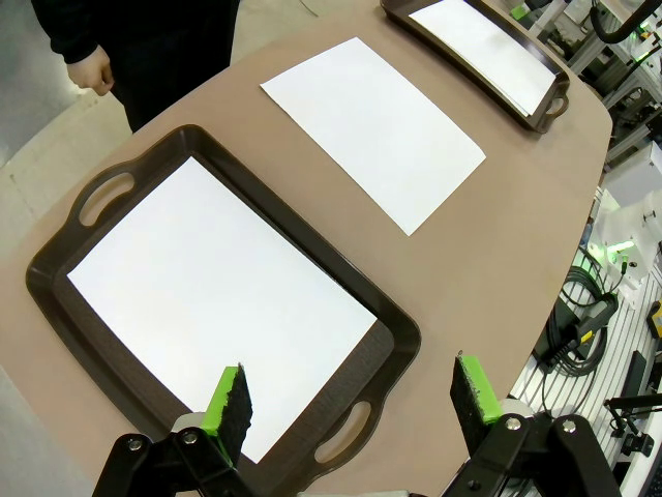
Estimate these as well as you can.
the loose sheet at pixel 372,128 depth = 51.2 centimeters.
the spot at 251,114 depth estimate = 47.6 centimeters.
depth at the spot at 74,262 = 36.0 centimeters.
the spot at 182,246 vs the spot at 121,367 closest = The spot at 121,367.
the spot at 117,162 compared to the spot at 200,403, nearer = The spot at 200,403.
